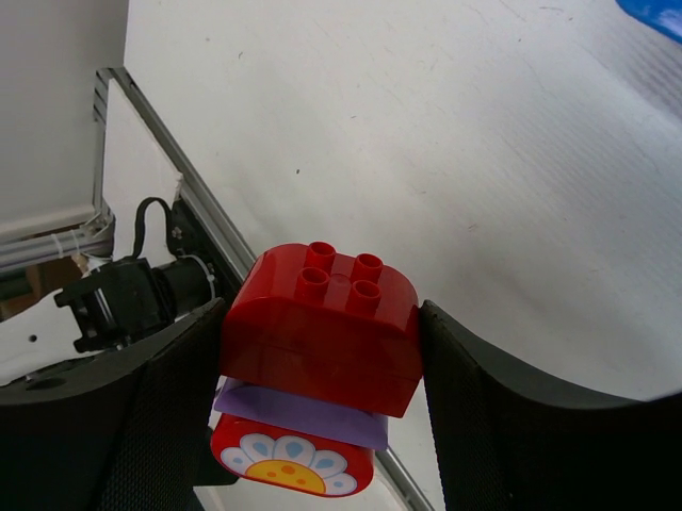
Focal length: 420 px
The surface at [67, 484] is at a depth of 66 mm.
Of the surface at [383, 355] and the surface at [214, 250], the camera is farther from the surface at [214, 250].
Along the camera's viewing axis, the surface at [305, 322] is 123 mm out.
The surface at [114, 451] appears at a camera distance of 75 mm.
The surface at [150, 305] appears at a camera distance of 404 mm.
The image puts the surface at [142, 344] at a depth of 101 mm.
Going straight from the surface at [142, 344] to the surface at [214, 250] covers 388 mm.
